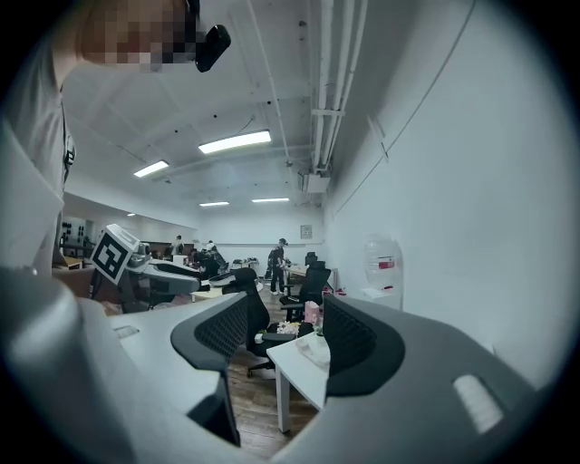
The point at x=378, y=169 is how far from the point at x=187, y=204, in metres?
roughly 6.415 metres
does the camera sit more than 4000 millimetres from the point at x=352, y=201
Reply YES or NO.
NO
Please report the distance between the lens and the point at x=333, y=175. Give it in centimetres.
roughly 330.6 centimetres
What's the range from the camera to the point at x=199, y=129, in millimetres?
roughly 2205 millimetres
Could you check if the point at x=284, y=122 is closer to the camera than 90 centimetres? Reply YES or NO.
NO
